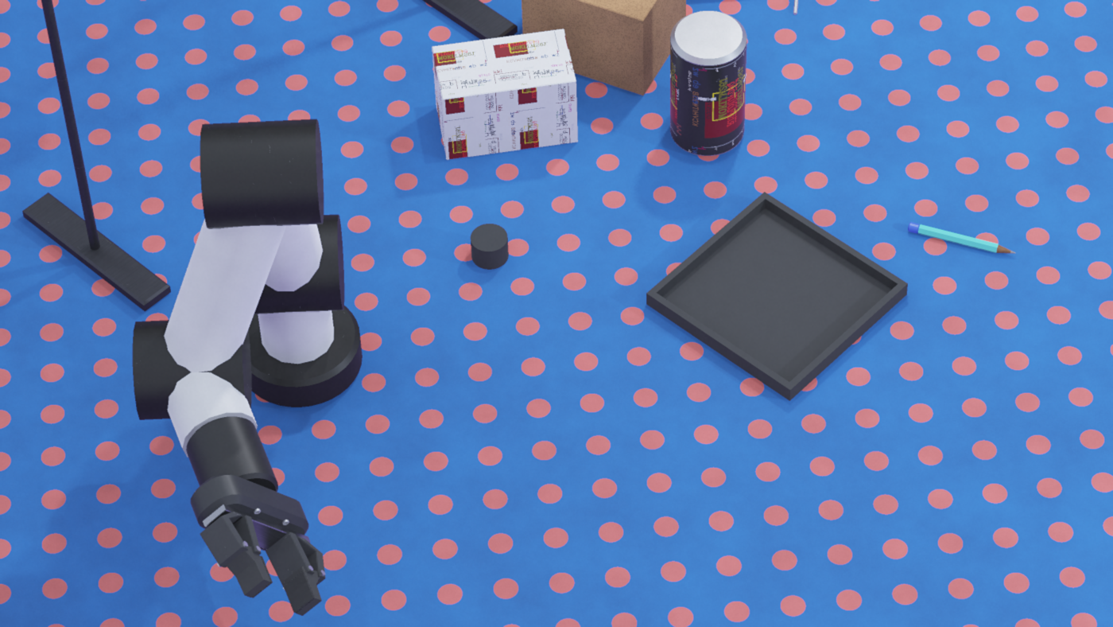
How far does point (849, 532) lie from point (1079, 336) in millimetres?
286

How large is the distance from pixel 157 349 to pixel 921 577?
629 mm

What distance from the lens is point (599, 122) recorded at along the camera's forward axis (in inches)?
116.88

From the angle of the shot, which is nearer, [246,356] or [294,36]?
[246,356]

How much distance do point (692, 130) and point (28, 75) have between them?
61.2 centimetres

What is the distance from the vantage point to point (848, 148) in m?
2.94

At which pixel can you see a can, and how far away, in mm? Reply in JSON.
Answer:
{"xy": [707, 83], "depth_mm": 2863}

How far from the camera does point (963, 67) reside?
9.849 ft

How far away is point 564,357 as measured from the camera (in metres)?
2.79

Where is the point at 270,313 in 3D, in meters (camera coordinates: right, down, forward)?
(-0.232, 0.000, 2.701)

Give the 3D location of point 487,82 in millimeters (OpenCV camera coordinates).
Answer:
(-60, -201, 2895)

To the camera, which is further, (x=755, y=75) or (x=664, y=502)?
(x=755, y=75)

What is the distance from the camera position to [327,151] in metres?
2.95

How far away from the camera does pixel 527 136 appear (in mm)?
2937

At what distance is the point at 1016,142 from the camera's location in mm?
2940

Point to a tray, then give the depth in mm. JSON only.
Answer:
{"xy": [777, 295], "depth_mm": 2829}

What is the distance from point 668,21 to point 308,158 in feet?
2.07

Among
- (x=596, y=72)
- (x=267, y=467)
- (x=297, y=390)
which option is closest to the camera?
(x=267, y=467)

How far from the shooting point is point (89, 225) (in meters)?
2.84
